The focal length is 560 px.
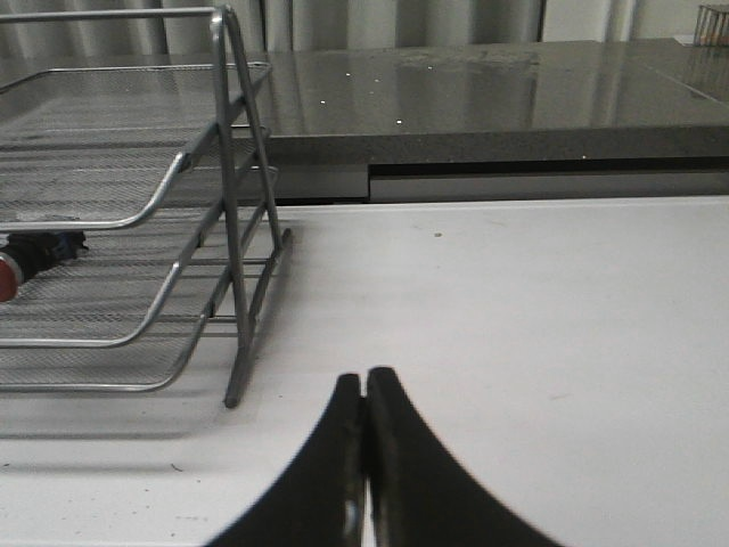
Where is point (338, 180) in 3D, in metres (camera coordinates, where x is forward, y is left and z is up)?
(0.720, 0.028, 0.102)

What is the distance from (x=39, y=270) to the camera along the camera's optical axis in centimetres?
39.4

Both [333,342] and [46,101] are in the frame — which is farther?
[46,101]

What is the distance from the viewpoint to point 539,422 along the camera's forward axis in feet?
1.303

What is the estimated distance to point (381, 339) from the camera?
48.5 cm

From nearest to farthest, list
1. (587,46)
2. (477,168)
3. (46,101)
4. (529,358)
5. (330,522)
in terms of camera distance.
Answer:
(330,522) → (529,358) → (46,101) → (477,168) → (587,46)

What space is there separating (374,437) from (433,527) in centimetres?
2.5

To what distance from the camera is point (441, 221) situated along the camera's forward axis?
0.671 metres

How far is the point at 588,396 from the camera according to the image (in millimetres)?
417

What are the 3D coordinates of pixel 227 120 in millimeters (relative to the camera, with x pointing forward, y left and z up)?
(407, 97, 101)

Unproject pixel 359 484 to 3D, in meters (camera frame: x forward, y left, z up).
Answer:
(0.075, 0.000, -0.030)

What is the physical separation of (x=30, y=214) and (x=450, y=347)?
32.2 centimetres

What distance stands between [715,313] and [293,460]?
529 mm

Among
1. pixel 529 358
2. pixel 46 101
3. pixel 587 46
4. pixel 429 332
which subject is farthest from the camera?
pixel 587 46

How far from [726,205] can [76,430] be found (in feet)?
2.377

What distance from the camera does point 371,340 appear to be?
484 mm

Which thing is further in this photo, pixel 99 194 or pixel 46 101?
pixel 46 101

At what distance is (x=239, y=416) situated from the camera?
413 millimetres

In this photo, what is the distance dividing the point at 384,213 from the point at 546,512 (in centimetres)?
42.1

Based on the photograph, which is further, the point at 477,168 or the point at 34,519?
the point at 477,168

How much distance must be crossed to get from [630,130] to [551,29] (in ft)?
2.126

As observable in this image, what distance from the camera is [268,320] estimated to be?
1.684ft

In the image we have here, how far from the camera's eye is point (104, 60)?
3.924 feet
